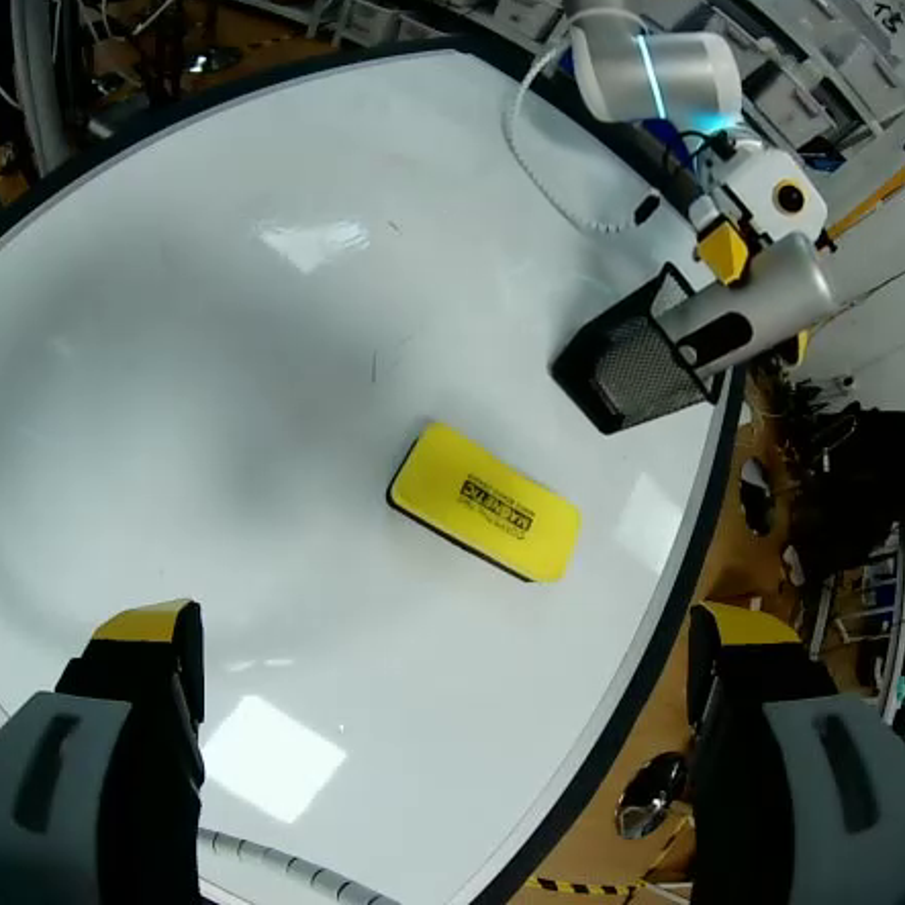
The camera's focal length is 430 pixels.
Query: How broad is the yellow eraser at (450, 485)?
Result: 4.9 cm
